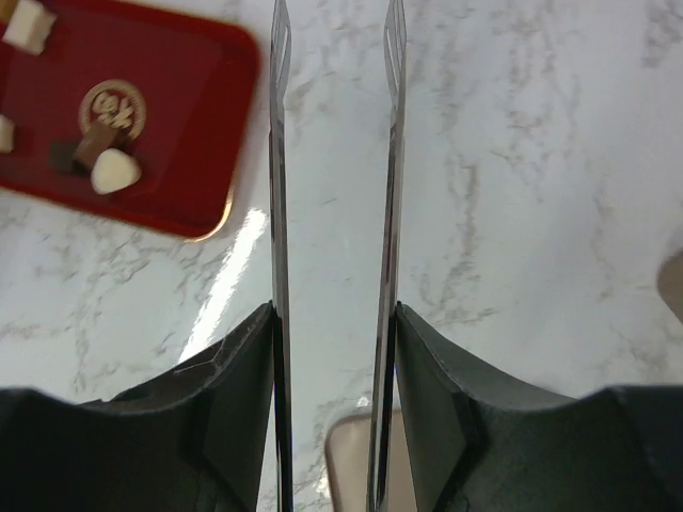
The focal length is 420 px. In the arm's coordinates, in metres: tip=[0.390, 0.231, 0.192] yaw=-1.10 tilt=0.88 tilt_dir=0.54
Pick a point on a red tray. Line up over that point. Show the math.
Red tray: pixel (193, 68)
Going straight down, the gripper lands at: (354, 286)
Offset right in the image: about -0.127 m
Offset up in the image: about 0.174 m
Image right, in the arm's axes = (cos(yaw), sin(yaw)) = (cos(-1.10), sin(-1.10)) = (0.454, -0.891)
Image up, in the arm's axes = (-sin(yaw), cos(yaw)) = (0.891, 0.454)
Move = offset right * image right + offset up * image up = -0.127 * (0.454, -0.891) + 0.174 * (0.891, 0.454) = (0.097, 0.192) m
New position = tip + move = (0.390, 0.231) + (0.097, 0.192) = (0.487, 0.423) m
Length of the move = sqrt(0.097^2 + 0.192^2) = 0.215 m
Lined up before the move (within 0.02 m)? 0.215 >= 0.02, so no
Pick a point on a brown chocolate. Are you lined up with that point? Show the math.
Brown chocolate: pixel (102, 138)
Going straight down, the gripper lands at: (354, 286)
Offset right in the image: about -0.193 m
Offset up in the image: about 0.116 m
Image right, in the arm's axes = (cos(yaw), sin(yaw)) = (cos(-1.10), sin(-1.10)) = (0.454, -0.891)
Image up, in the arm's axes = (-sin(yaw), cos(yaw)) = (0.891, 0.454)
Move = offset right * image right + offset up * image up = -0.193 * (0.454, -0.891) + 0.116 * (0.891, 0.454) = (0.016, 0.225) m
New position = tip + move = (0.390, 0.231) + (0.016, 0.225) = (0.406, 0.456) m
Length of the move = sqrt(0.016^2 + 0.225^2) = 0.226 m
Lined up (within 0.02 m)? 0.226 >= 0.02, so no
